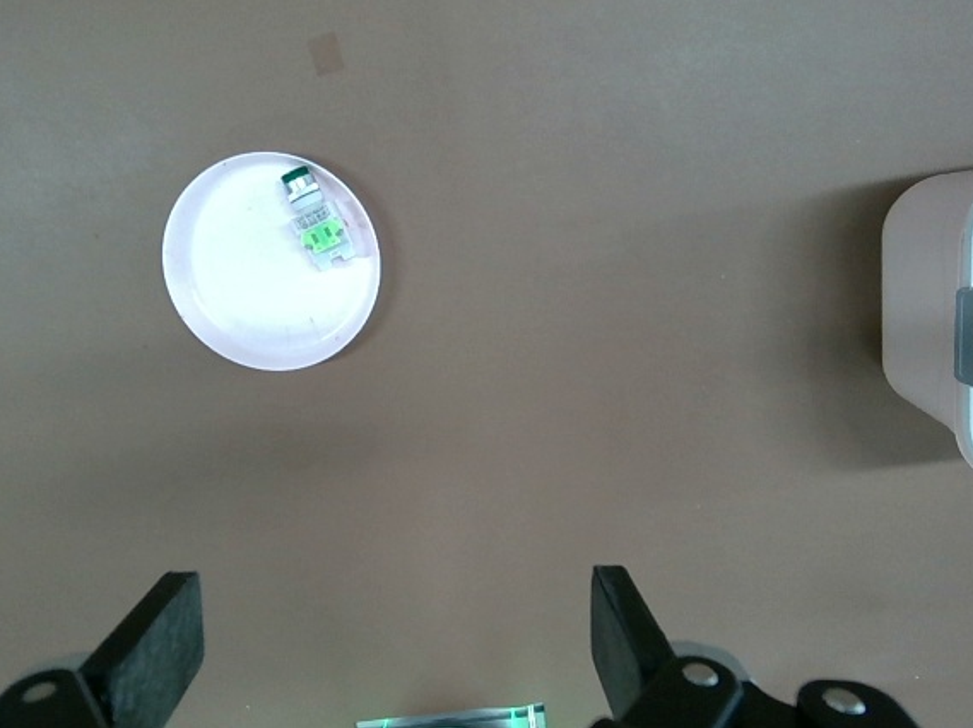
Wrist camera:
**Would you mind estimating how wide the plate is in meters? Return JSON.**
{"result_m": 0.185}

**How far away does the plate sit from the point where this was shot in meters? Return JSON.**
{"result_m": 0.578}

